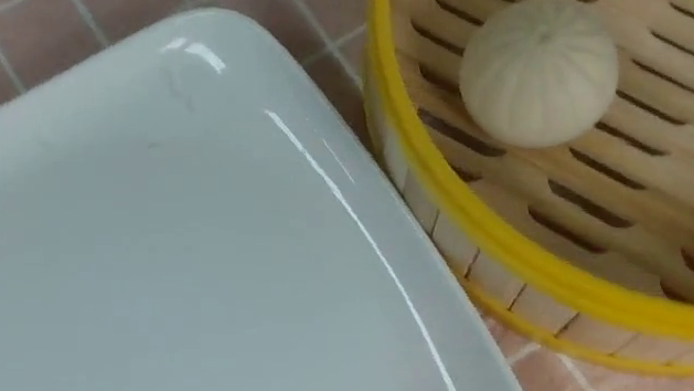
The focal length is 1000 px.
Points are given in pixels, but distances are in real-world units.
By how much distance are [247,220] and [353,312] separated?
5.5 cm

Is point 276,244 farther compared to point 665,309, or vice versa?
point 276,244

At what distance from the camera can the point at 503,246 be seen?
12.82 inches

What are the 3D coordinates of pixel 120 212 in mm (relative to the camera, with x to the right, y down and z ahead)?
(-89, 7, 390)

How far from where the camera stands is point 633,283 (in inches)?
14.13

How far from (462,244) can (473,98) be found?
52mm

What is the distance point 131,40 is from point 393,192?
12.2cm

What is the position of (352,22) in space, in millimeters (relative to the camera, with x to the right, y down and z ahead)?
(2, -73, 428)

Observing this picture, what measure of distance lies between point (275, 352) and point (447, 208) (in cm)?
8.7

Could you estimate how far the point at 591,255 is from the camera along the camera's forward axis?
14.28 inches

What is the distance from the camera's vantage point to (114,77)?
0.400 meters

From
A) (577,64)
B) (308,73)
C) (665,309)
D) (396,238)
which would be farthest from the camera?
(308,73)

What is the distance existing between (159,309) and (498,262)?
129mm

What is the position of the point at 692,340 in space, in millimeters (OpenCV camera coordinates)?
(106, 45, 321)

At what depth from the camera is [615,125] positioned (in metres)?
0.382

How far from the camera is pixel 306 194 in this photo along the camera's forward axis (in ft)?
1.277

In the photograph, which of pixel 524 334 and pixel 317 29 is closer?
pixel 524 334

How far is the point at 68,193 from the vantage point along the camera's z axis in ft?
1.287

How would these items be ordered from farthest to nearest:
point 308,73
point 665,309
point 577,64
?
point 308,73 → point 577,64 → point 665,309

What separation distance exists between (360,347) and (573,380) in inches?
3.04

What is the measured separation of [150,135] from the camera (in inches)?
15.83

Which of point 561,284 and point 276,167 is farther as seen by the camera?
point 276,167

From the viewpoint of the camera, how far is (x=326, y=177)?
1.278 feet
